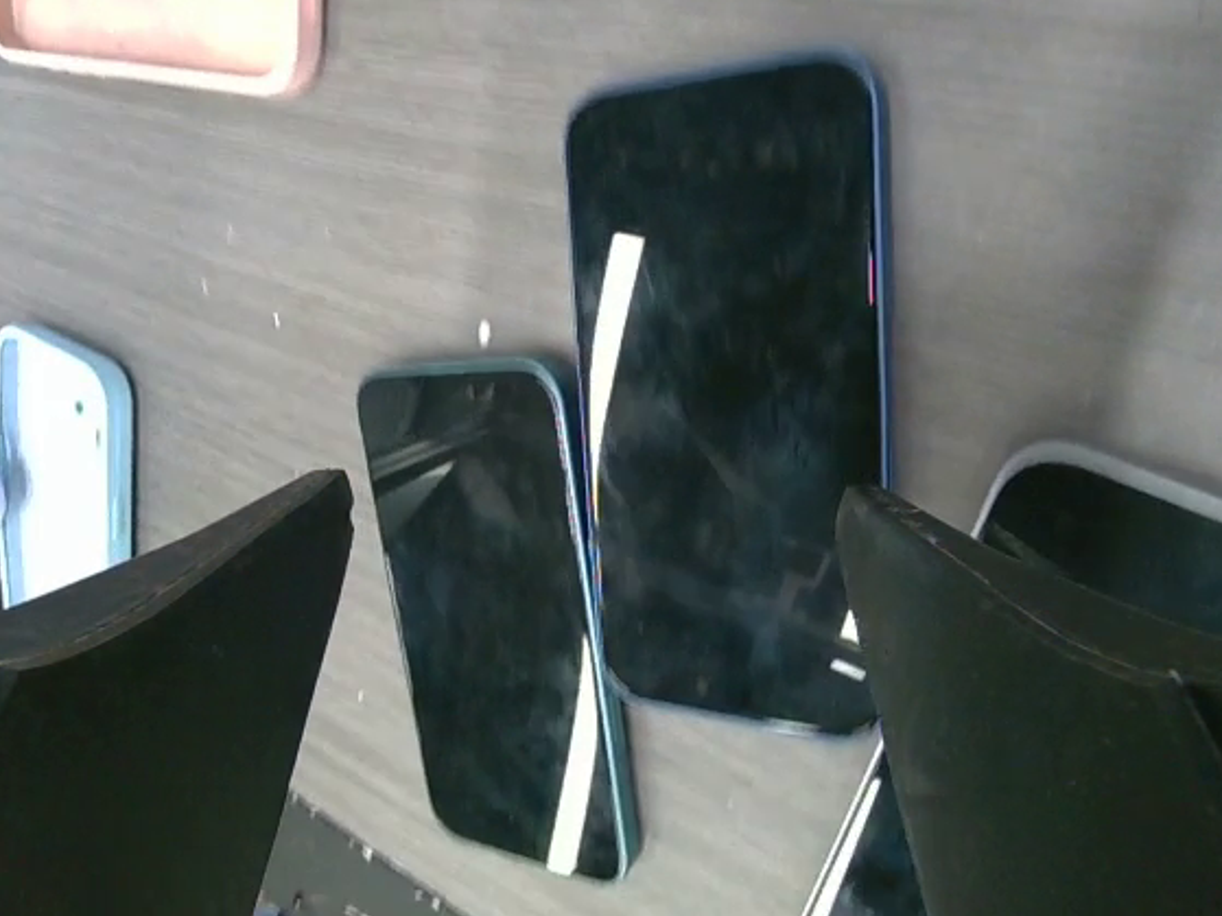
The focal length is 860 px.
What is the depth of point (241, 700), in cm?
10.6
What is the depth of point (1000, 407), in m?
0.167
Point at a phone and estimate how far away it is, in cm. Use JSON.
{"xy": [523, 740], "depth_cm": 23.4}
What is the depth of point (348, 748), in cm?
28.7
